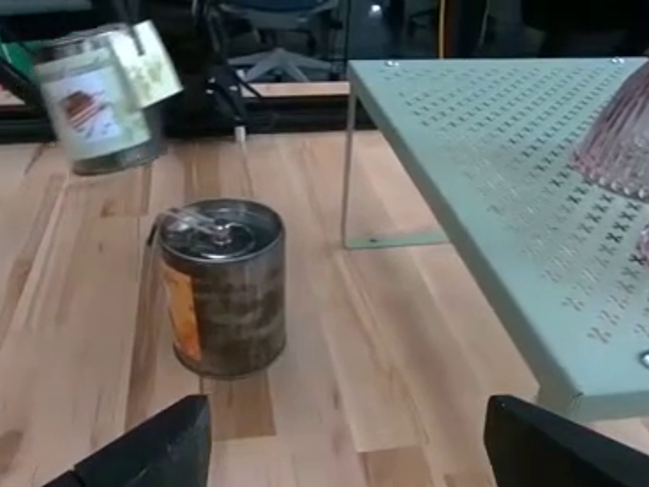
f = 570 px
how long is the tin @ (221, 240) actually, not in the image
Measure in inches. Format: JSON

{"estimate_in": 4.4}

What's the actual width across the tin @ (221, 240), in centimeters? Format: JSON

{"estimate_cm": 7.0}

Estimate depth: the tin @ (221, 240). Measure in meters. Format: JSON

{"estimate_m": 0.333}

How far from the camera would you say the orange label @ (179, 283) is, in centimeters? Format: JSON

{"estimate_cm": 32.9}

